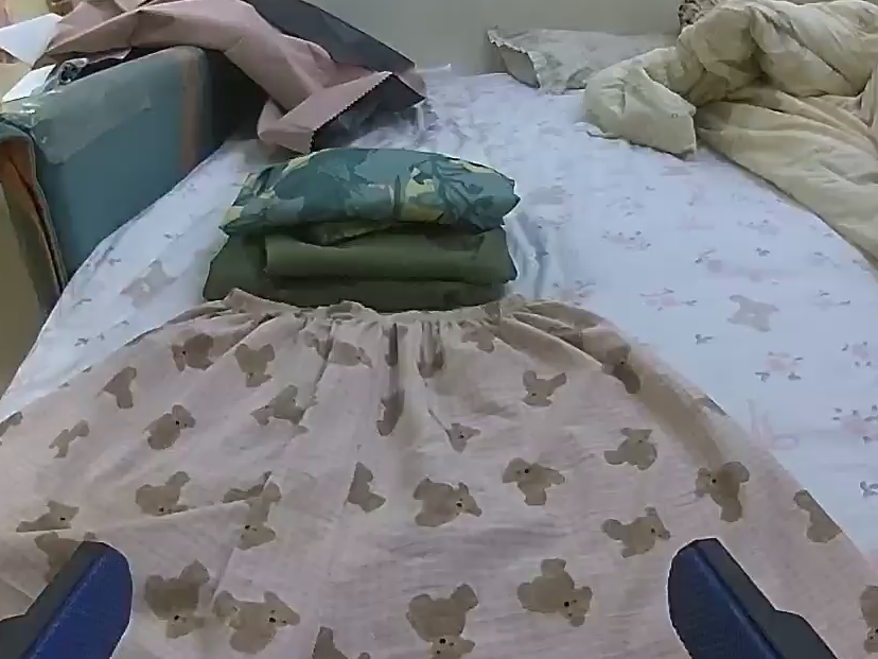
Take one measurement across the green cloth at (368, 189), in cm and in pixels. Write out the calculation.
Real size ≈ 28.6 cm
Edges: (240, 192), (514, 187)
Apparent size = sqrt((514 - 240)^2 + (192 - 187)^2) = 274 px
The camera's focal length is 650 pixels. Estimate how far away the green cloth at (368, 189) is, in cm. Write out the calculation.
Depth = focal length * real size / apparent size = 650 * 28.6 / 274 = 67.8 cm
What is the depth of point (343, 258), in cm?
59.2
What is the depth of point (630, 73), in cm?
100.1
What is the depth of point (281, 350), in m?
0.537
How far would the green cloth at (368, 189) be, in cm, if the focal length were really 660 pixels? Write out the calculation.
Depth = focal length * real size / apparent size = 660 * 28.6 / 274 = 68.9 cm
